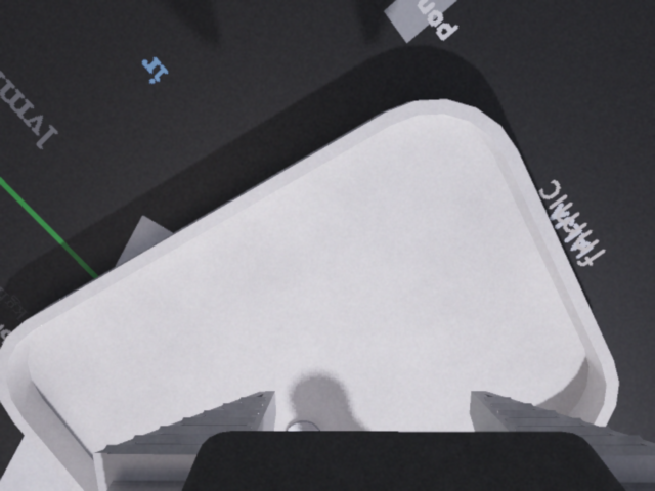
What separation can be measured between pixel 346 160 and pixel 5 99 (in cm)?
16.5

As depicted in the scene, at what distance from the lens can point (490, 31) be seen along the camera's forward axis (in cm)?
21.3

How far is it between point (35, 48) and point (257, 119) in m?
0.107

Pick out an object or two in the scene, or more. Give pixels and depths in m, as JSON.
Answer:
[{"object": "tray", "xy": [326, 303], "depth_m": 0.246}]

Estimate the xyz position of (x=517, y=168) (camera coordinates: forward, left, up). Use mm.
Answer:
(208, -84, 34)

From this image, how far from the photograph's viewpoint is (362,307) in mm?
246

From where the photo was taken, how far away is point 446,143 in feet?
0.731

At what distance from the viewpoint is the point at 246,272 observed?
9.54 inches

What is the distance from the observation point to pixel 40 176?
23.5 centimetres

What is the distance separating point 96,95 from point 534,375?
265 millimetres

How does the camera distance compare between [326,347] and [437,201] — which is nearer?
[437,201]

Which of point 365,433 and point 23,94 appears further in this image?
point 23,94

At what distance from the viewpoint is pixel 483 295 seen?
0.797ft

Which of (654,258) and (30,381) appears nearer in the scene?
(654,258)

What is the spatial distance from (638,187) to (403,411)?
166mm

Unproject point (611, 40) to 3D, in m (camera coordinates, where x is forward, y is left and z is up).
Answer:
(0.213, -0.128, 0.093)

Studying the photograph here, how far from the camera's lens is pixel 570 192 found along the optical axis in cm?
23.1

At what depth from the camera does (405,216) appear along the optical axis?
233 mm
